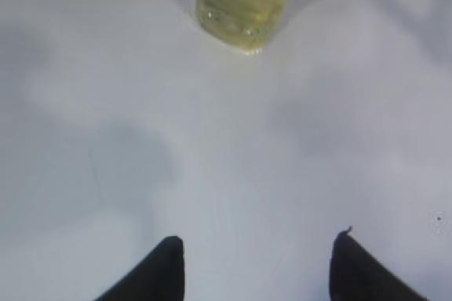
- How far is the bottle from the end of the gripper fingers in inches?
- 7.3 inches
